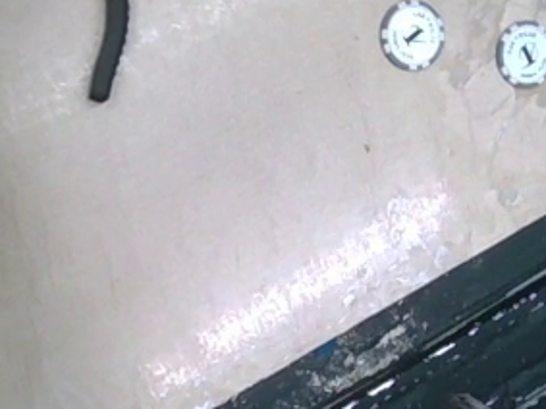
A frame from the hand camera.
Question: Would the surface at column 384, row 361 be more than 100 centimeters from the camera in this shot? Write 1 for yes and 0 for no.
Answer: 0

